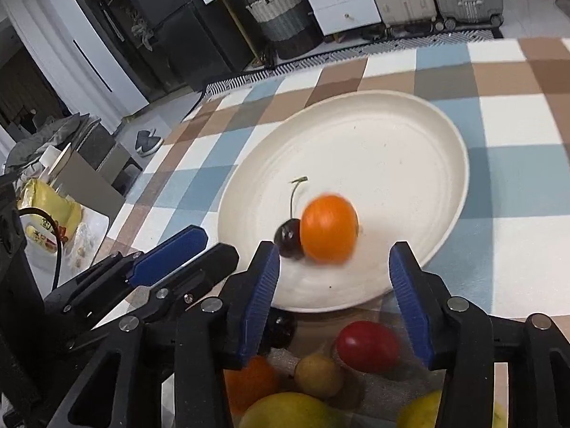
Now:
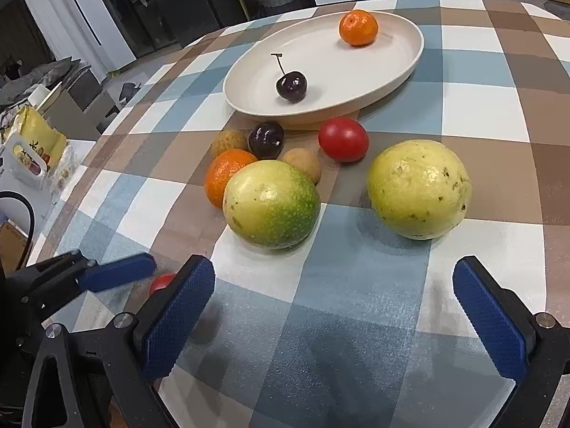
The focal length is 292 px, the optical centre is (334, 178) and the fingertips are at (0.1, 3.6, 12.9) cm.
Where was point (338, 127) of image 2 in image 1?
[359, 338]
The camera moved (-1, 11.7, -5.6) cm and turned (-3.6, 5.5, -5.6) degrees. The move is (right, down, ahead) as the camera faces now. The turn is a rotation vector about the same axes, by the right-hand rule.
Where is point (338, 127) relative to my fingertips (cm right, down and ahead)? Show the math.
In image 1: (359, 338)
Lens distortion: too large to triangulate
Depth by eye ≈ 20.1 cm
Right of the camera = (x − centre x) × depth / focal length = (338 − 334) × 20.1 / 292 = 0.3 cm
Down from the camera = (y − centre y) × depth / focal length = (127 − 178) × 20.1 / 292 = -3.5 cm
From the fingertips = (right, down, depth) − fingertips = (0.3, -3.5, 20.1) − (0.1, 3.6, 12.9) = (0.2, -7.1, 7.2) cm
Would the fingertips close on that exact spot? no
